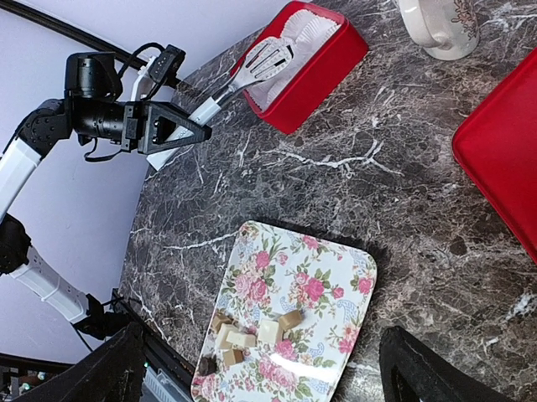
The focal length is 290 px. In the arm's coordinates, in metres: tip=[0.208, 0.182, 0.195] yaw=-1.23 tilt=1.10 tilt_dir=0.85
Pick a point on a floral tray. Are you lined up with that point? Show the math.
Floral tray: at (327, 276)
Spot straight below the gripper: (410, 324)
Offset right in the image ≈ -0.084 m
Offset up in the image ≈ 0.059 m
Image right, in the arm's axes = (cos(yaw), sin(yaw)) = (cos(-1.23), sin(-1.23)) = (0.334, -0.942)
Image up, in the arm's axes = (-sin(yaw), cos(yaw)) = (0.942, 0.334)
Move = offset right · image right + offset up · image up = -0.084 · (0.334, -0.942) + 0.059 · (0.942, 0.334) = (0.028, 0.099) m
Target = tip + move = (0.208, 0.182) + (0.028, 0.099) = (0.236, 0.281) m
Distance to move = √(0.028² + 0.099²) = 0.103 m
Lined up (within 0.02 m)? 0.103 ≥ 0.02, so no
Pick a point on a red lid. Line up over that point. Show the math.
Red lid: at (503, 159)
Spot straight below the gripper: (410, 324)
Offset right in the image ≈ 0.120 m
Offset up in the image ≈ 0.119 m
Image right, in the arm's axes = (cos(yaw), sin(yaw)) = (cos(-1.23), sin(-1.23)) = (0.334, -0.942)
Image up, in the arm's axes = (-sin(yaw), cos(yaw)) = (0.942, 0.334)
Move = offset right · image right + offset up · image up = 0.120 · (0.334, -0.942) + 0.119 · (0.942, 0.334) = (0.152, -0.073) m
Target = tip + move = (0.208, 0.182) + (0.152, -0.073) = (0.360, 0.109) m
Distance to move = √(0.152² + (-0.073)²) = 0.169 m
Already lined up (within 0.02 m)? 0.169 ≥ 0.02, so no
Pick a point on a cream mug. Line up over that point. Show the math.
Cream mug: at (440, 25)
Spot straight below the gripper: (410, 324)
Offset right in the image ≈ 0.121 m
Offset up in the image ≈ 0.243 m
Image right, in the arm's axes = (cos(yaw), sin(yaw)) = (cos(-1.23), sin(-1.23)) = (0.334, -0.942)
Image up, in the arm's axes = (-sin(yaw), cos(yaw)) = (0.942, 0.334)
Move = offset right · image right + offset up · image up = 0.121 · (0.334, -0.942) + 0.243 · (0.942, 0.334) = (0.269, -0.033) m
Target = tip + move = (0.208, 0.182) + (0.269, -0.033) = (0.477, 0.149) m
Distance to move = √(0.269² + (-0.033)²) = 0.271 m
Already lined up (within 0.02 m)? 0.271 ≥ 0.02, so no
